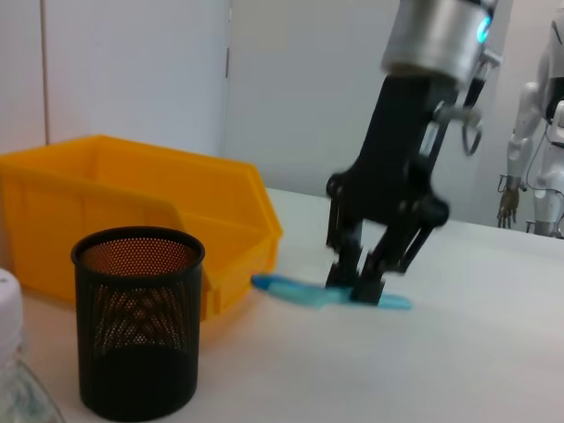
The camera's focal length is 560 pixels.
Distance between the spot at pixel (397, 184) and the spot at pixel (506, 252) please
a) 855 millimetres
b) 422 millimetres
b)
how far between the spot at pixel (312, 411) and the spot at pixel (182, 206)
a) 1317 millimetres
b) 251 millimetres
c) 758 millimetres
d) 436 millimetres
b)
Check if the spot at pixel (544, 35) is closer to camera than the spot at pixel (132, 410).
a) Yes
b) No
b)
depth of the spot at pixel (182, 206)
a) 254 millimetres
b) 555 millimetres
b)
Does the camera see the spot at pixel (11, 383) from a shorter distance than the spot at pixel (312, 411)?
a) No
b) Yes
b)
